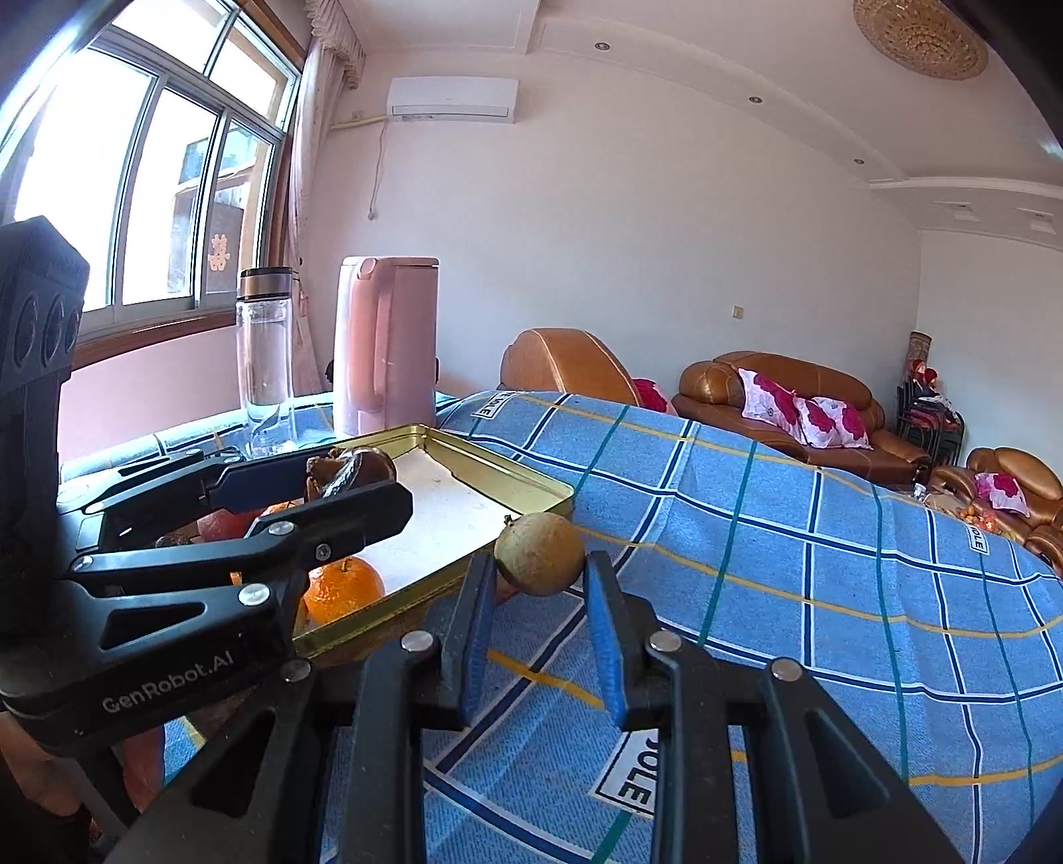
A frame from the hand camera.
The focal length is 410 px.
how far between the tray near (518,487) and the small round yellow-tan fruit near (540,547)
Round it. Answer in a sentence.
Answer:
I get 22 cm.
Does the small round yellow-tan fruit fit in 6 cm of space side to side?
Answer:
Yes
